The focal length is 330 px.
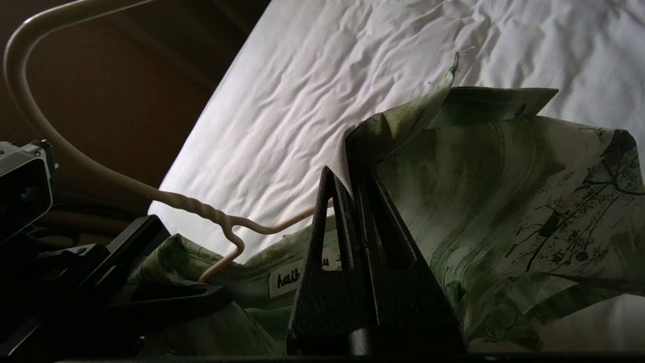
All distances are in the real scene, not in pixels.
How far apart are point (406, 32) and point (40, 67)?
125.3 centimetres

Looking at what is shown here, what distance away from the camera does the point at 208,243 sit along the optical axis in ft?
2.14

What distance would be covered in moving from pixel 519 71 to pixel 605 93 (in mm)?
103

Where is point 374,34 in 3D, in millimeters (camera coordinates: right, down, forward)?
(96, -278, 602)

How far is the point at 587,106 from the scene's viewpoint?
388 millimetres

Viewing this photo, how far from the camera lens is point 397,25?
577 millimetres

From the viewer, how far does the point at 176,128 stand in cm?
153.2

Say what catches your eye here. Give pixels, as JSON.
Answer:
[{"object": "hanger", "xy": [187, 204]}]

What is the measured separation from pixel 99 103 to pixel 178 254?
55.19 inches

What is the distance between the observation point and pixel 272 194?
2.023 feet

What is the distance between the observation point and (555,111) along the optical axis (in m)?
0.41

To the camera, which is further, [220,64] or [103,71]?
[220,64]

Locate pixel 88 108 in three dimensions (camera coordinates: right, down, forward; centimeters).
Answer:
(-91.4, -29.3, 124.7)

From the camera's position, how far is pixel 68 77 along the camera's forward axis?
1167 millimetres

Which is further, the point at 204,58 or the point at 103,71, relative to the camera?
the point at 204,58

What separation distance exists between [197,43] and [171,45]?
11.8cm

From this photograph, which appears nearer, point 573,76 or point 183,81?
point 573,76

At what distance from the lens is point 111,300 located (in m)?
0.17
